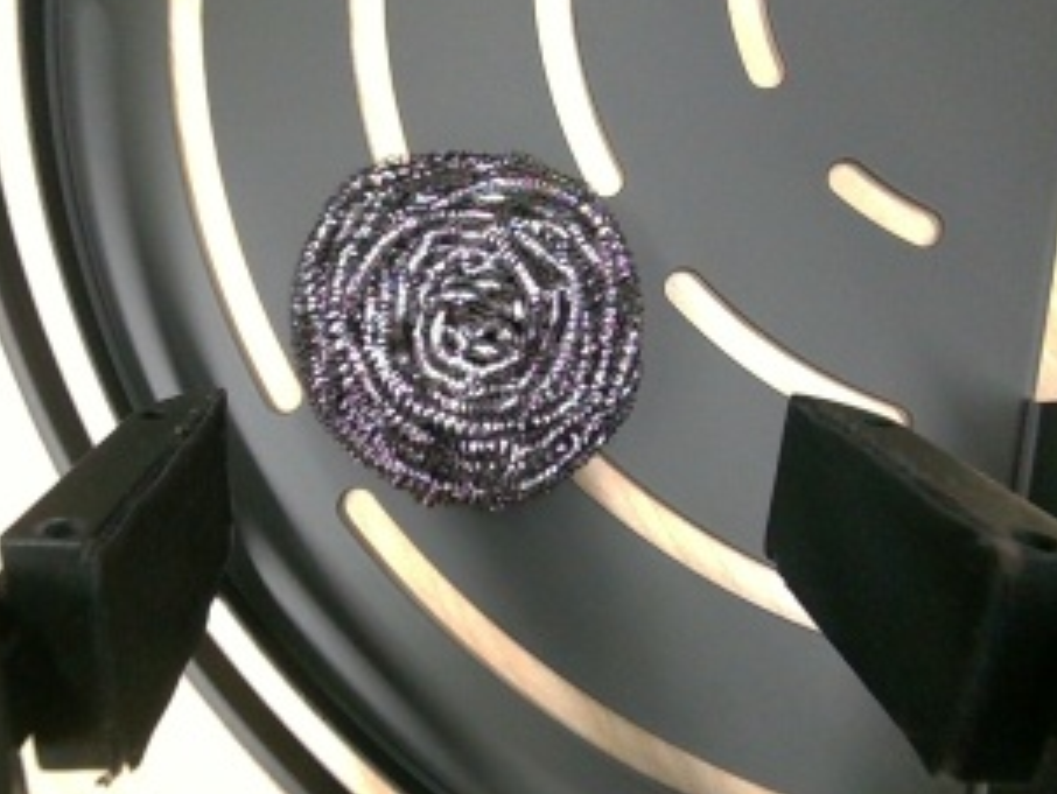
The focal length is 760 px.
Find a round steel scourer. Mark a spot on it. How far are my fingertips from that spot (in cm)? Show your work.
Where the fingertips would meet: at (485, 421), depth ≈ 11.2 cm
Round steel scourer: at (467, 285), depth ≈ 12.3 cm
Forward = object depth - fingertip depth = 12.3 - 11.2 = 1.1 cm
Right of the fingertips ≈ -0.2 cm
Down from the fingertips ≈ -2.1 cm
Distance = √(forward² + right² + down²) = √(1.1² + (-0.2)² + (-2.1)²) = 2.4 cm
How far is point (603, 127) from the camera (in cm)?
16.1
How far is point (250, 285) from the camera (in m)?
0.16
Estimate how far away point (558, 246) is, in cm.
12.2
